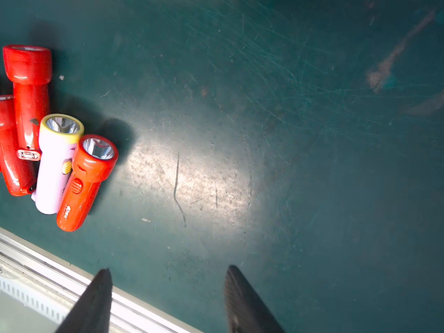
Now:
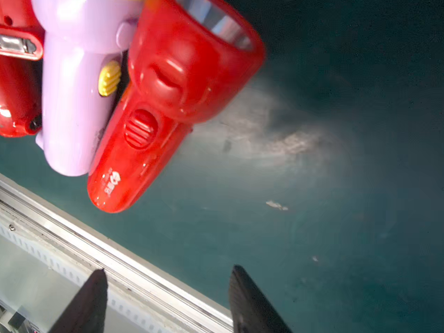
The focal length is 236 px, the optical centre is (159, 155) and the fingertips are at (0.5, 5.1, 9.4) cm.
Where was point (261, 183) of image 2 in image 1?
[137, 209]
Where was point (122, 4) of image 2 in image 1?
[70, 145]
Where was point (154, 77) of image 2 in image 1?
[79, 169]
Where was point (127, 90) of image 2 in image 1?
[73, 171]
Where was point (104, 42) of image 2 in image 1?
[64, 156]
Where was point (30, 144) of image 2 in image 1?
[26, 201]
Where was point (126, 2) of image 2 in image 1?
[71, 144]
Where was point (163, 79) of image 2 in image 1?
[82, 169]
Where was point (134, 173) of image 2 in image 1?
[77, 206]
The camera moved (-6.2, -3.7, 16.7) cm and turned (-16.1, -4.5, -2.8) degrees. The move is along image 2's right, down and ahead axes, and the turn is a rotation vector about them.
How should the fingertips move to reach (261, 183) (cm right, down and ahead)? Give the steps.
Same point in image 1: (137, 209)
Lens distortion: small
Corrected for the turn = (137, 209) rotated by (16.1, 4.5, 2.8) degrees = (155, 141)
Shift in x = 155 - 261 = -106 px
Pixels from centre = 155 - 159 = -4 px
Depth = (focal length * move right - pixels from centre * move ahead) / shift = (236 * (-6.2) - (-4) * 16.7) / (-106) = (-1463.2 - (-66.8)) / (-106) = -1396.4 / (-106) = 13.2 cm
Right of the camera ~ 5.7 cm
Down from the camera ~ 1.4 cm
From the fingertips = (right, down, depth) - fingertips = (5.7, 1.4, 13.2) - (0.5, 5.1, 9.4) = (5.2, -3.7, 3.8) cm
Between the fingers? no
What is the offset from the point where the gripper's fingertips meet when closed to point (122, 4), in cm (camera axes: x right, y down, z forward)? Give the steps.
Same point in image 1: (70, 145)
Lens distortion: small, but non-square pixels can throw off triangulation
Depth by eye ~ 8.4 cm
Right of the camera ~ -1.3 cm
Down from the camera ~ -5.0 cm
From the fingertips = (right, down, depth) - fingertips = (-1.3, -5.0, 8.4) - (0.5, 5.1, 9.4) = (-1.8, -10.1, -1.0) cm
Between the fingers? no
